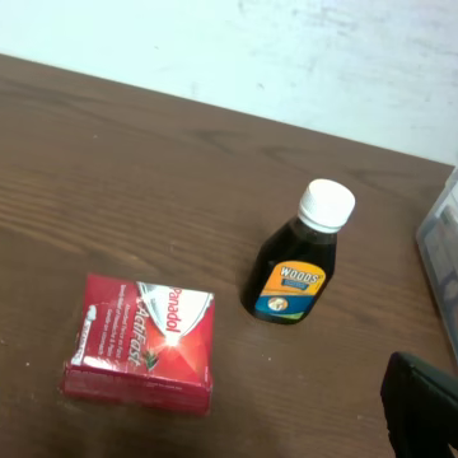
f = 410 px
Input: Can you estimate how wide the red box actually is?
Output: About 7.6 cm across.
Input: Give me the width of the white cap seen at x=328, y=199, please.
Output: I'd say 2.9 cm.
